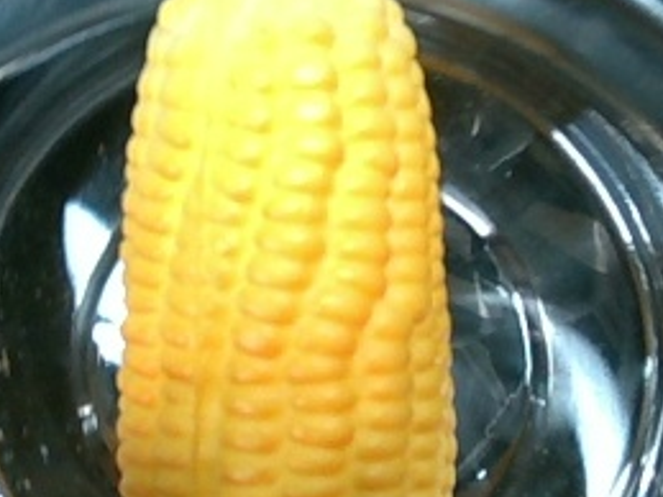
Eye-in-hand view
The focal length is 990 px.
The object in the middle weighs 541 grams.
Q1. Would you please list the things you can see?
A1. An ear of corn, a round glass dish

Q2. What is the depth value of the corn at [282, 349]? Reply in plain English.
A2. The range from the camera to the corn at [282, 349] is 0.132 metres.

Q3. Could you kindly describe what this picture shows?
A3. The picture shows a close-up of an ear of corn, possibly a toy one, over a round, clear glass dish with shiny reflections.

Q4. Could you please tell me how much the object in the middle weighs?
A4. 541 grams

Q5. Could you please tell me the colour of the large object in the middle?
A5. Yellow, slightly orange in places

